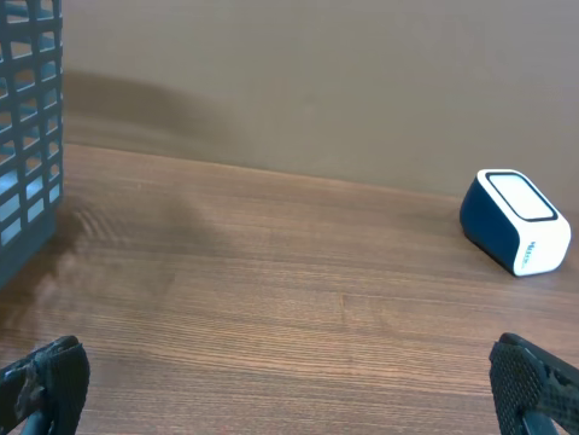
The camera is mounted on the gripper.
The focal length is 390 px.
Prompt: Say which is nearer to the lens: the surface at (x=566, y=299) or the surface at (x=56, y=314). Tell me briefly.
Response: The closer one is the surface at (x=56, y=314).

Prompt: closest to cam between the surface at (x=157, y=184) and the surface at (x=4, y=355)? Tell me briefly.
Response: The surface at (x=4, y=355), by the look of it.

Prompt: I'd like the distance from the camera to the surface at (x=210, y=404). In centimetres, please. Tell me briefly.
Response: The surface at (x=210, y=404) sits about 26.7 cm away.

